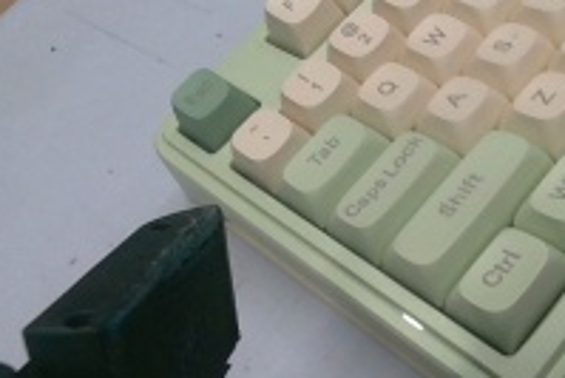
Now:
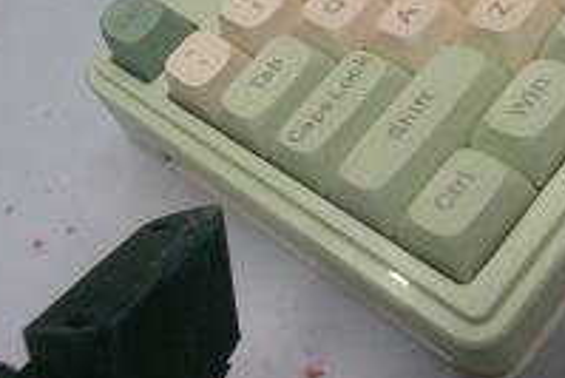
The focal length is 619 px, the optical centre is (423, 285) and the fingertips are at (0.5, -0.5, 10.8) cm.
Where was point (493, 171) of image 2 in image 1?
[537, 251]
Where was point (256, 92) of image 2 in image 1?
[315, 167]
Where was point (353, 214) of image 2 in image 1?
[404, 285]
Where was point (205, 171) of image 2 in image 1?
[265, 238]
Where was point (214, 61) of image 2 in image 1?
[276, 137]
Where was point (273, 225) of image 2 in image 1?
[327, 290]
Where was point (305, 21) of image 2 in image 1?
[360, 102]
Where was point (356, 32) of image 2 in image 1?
[408, 114]
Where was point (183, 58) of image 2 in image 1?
[247, 133]
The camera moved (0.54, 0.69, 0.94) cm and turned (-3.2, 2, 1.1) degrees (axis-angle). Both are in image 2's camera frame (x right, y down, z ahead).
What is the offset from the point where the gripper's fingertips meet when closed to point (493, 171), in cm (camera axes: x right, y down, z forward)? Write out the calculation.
In image 1: (537, 251)
Lens distortion: small
With the camera's turn undone = (537, 251) rotated by (3.2, -2, -1.1) degrees = (514, 214)
Disparity in y = 214 − 171 = 43 px
Pixels from centre = 214 − 285 = -71 px
Depth = (focal length × move down − pixels from centre × move ahead) / disparity = (619 × 0.69 − (-71) × 0.94) / 43 = (427.11 − (-66.74)) / 43 = 493.85 / 43 = 11.5 cm
Right of the camera = (x − centre x) × depth / focal length = (493 − 423) × 11.5 / 619 = 1.3 cm
Down from the camera = (y − centre y) × depth / focal length = (171 − 285) × 11.5 / 619 = -2.1 cm
Offset = (right, down, depth) − fingertips = (1.3, -2.1, 11.5) − (0.5, -0.5, 10.8) = (0.8, -1.6, 0.7) cm
Between the fingers? maybe
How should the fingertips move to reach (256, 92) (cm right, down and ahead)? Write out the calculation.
In image 1: (315, 167)
Lens distortion: small
With the camera's turn undone = (315, 167) rotated by (3.2, -2, -1.1) degrees = (288, 132)
Disparity in y = 132 − 92 = 40 px
Pixels from centre = 132 − 285 = -153 px
Depth = (focal length × move down − pixels from centre × move ahead) / disparity = (619 × 0.69 − (-153) × 0.94) / 40 = (427.11 − (-143.82)) / 40 = 570.93 / 40 = 14.3 cm
Right of the camera = (x − centre x) × depth / focal length = (256 − 423) × 14.3 / 619 = -3.9 cm
Down from the camera = (y − centre y) × depth / focal length = (92 − 285) × 14.3 / 619 = -4.5 cm
Offset = (right, down, depth) − fingertips = (-3.9, -4.5, 14.3) − (0.5, -0.5, 10.8) = (-4.4, -4.0, 3.5) cm
Between the fingers? no
